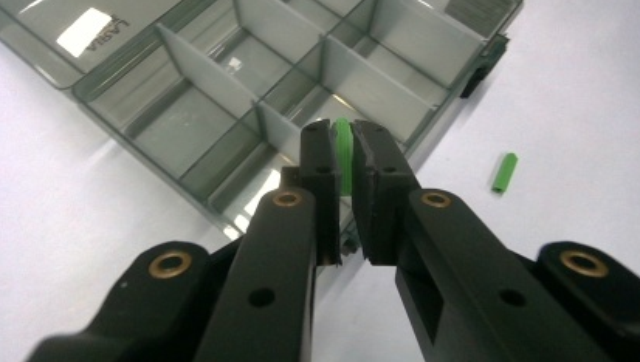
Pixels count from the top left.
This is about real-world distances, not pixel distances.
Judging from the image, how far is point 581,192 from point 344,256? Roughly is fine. approx. 14 centimetres
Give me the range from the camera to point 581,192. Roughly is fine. approx. 19 centimetres
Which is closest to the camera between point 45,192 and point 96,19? point 45,192
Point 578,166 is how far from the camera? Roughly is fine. approx. 19 centimetres
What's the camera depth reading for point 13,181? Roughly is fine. approx. 17 centimetres
